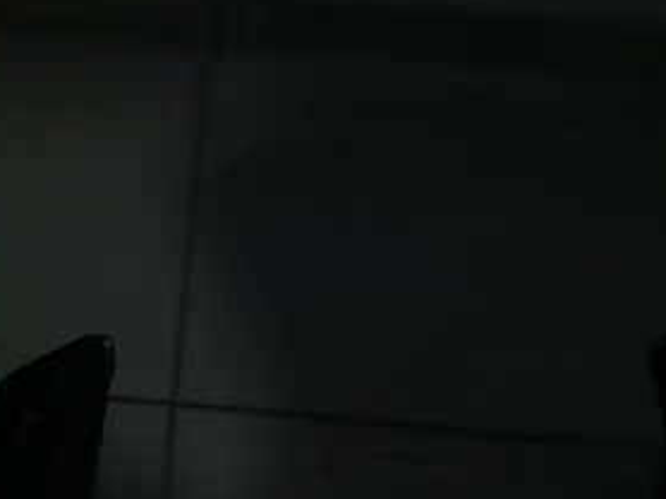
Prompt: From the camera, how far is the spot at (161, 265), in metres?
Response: about 0.631 metres

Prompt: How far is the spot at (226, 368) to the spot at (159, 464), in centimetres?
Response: about 7.3 centimetres

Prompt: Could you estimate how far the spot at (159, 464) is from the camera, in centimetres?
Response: about 59.9 centimetres

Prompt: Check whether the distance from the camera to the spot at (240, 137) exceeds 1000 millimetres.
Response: nope

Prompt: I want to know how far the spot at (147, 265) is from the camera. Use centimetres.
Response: about 63.1 centimetres

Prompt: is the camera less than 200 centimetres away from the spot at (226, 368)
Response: yep

